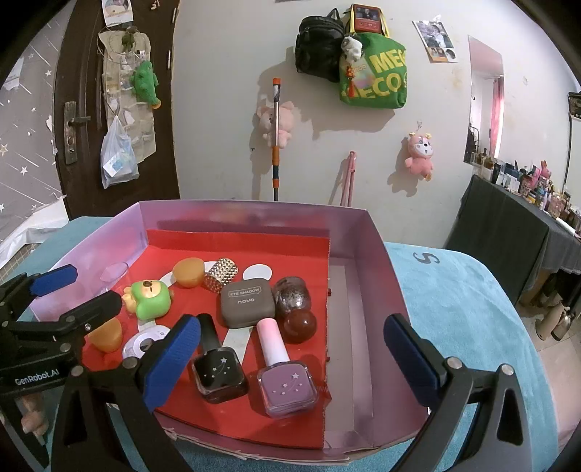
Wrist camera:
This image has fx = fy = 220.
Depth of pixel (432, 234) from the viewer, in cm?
121.1 cm
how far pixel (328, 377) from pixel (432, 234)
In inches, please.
54.9 in
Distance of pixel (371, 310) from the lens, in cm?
17.9 cm
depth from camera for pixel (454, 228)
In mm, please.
1145 mm
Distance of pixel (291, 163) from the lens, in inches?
44.4 in
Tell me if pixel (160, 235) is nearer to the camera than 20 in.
Yes
